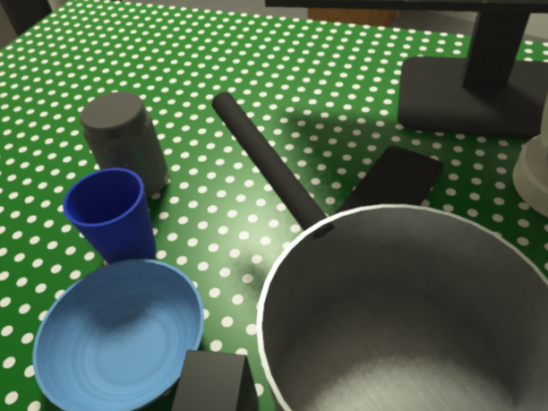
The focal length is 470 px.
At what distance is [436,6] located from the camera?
563 mm

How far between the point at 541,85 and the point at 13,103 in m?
0.77

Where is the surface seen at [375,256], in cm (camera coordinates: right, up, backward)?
(9.0, -4.5, -41.8)

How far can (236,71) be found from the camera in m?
0.74

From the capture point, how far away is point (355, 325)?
426 millimetres

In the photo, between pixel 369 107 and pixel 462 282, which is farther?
pixel 369 107

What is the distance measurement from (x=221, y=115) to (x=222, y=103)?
0.01 meters

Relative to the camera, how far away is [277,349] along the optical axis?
38.6cm

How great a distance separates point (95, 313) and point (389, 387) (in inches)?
10.82

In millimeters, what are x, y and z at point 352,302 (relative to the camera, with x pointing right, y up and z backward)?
(74, -91, -442)

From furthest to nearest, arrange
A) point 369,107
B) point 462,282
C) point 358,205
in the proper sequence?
point 369,107, point 358,205, point 462,282

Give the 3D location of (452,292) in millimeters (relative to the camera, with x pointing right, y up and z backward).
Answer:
(158, -77, -415)

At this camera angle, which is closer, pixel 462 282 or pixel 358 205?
pixel 462 282

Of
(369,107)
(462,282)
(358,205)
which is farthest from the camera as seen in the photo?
(369,107)

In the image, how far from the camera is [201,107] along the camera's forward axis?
0.68 metres

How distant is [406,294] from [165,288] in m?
0.23

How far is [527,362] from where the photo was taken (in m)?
0.35

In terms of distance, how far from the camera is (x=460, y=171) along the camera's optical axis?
0.55 metres

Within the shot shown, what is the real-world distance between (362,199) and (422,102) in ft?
0.64

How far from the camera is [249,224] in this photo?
0.52 m

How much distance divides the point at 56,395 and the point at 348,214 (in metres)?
0.27

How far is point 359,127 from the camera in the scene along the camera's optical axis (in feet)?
2.03
